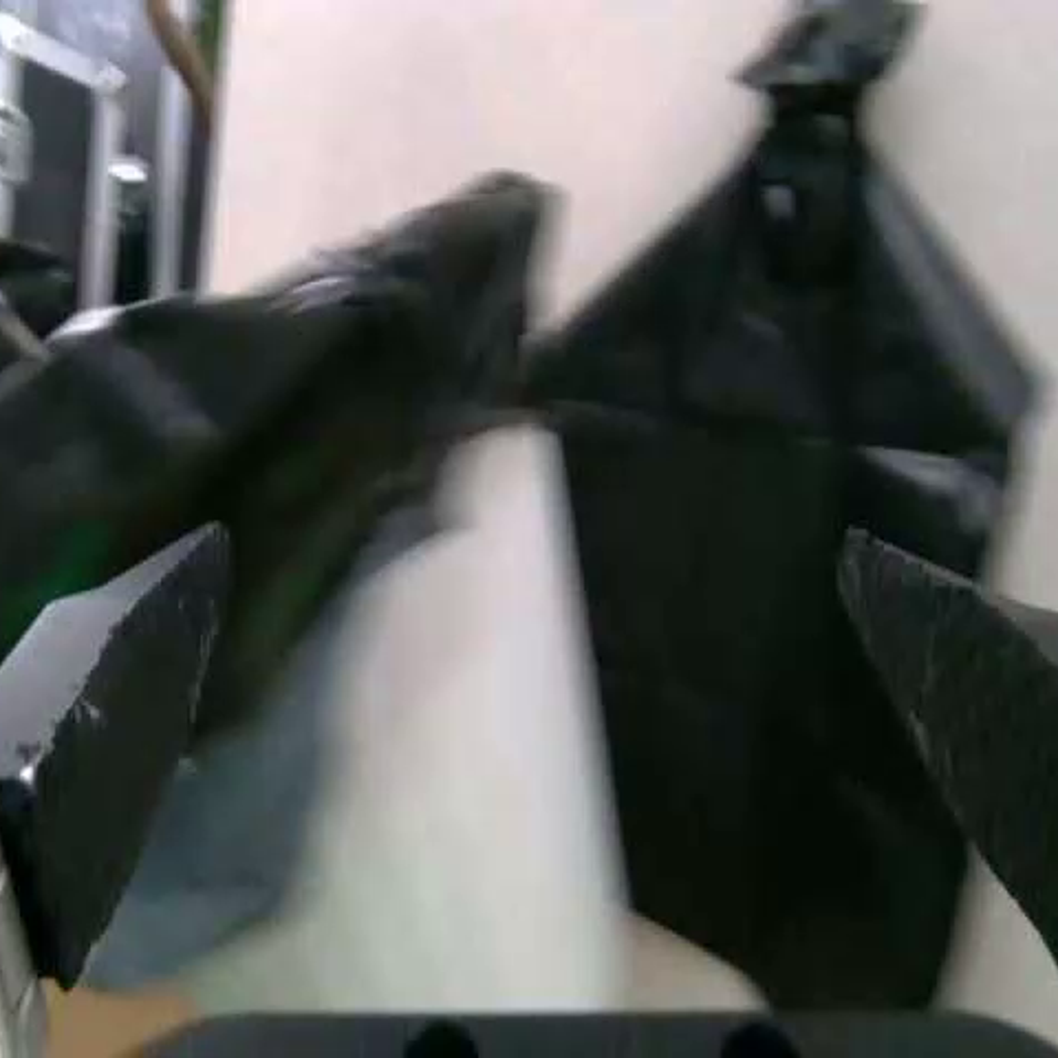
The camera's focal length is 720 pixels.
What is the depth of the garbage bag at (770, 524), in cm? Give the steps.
Physical size ≈ 20.7 cm
Edge pixels: (580, 564), (1007, 475)
Size in pixels = √((1007 - 580)² + (564 - 475)²) = 436 px
Depth = focal length · physical size / size in pixels = 720 · 20.7 / 436 = 34.2 cm
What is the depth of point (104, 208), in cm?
110.9
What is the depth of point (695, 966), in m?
0.44
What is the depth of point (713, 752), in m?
0.41
